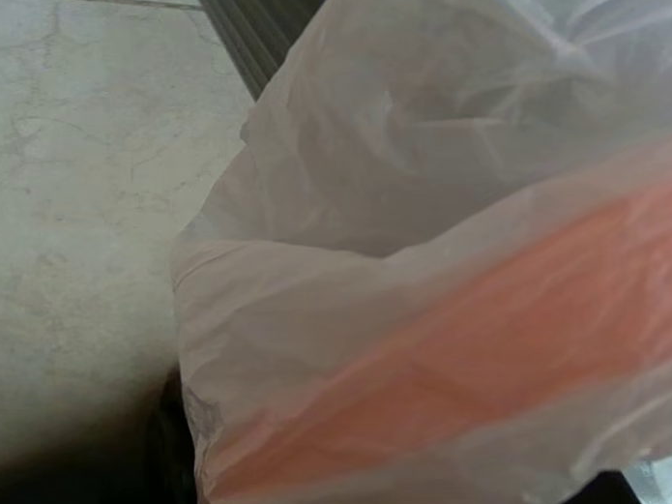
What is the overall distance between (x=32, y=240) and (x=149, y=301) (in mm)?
95

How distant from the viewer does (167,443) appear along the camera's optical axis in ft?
1.575

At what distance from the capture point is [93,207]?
1.293ft

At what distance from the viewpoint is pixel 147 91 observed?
1.172 ft

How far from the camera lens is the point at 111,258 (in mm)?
424

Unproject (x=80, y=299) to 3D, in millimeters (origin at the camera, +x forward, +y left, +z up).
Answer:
(438, 177, -33)

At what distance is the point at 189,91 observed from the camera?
1.200 feet

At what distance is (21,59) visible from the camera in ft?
1.063

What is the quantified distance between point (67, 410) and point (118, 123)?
266 millimetres

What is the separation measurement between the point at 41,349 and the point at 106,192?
5.74 inches

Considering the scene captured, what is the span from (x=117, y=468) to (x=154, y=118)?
1.134 feet

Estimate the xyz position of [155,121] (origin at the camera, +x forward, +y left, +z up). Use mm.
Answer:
(370, 105, 75)

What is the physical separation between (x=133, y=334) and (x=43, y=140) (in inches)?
6.89

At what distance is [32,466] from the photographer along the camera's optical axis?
54.1 cm

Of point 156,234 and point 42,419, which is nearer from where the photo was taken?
point 156,234

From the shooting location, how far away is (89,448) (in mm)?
551

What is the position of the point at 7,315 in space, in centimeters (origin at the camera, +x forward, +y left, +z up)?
(42.6, 22.2, -4.3)

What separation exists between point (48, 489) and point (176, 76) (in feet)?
1.203

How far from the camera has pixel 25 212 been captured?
0.380 meters
